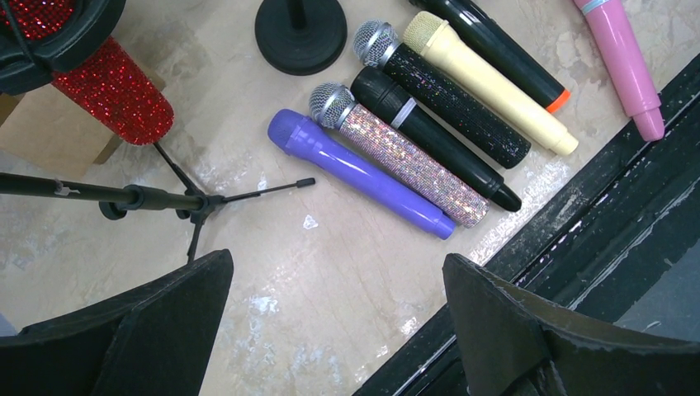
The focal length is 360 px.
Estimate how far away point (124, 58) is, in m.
0.192
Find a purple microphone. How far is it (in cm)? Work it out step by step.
Position in the image: (295, 132)
Edge pixels: (272, 119), (449, 236)
Size in the image = √((449 − 272)² + (236 − 119)²) = 212 px
Actual size ≈ 23.2 cm
Depth = focal length × actual size / size in the image = 360 × 23.2 / 212 = 39.4 cm
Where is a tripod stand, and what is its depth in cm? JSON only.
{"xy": [193, 204], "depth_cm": 35.6}
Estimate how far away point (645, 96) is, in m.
0.397
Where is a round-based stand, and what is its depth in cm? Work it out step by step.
Position in the image: (300, 25)
Edge pixels: (256, 37), (346, 37)
Size in the image = 346 − 256 = 90 px
Actual size ≈ 10.5 cm
Depth = focal length × actual size / size in the image = 360 × 10.5 / 90 = 42.0 cm
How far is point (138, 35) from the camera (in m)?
0.429
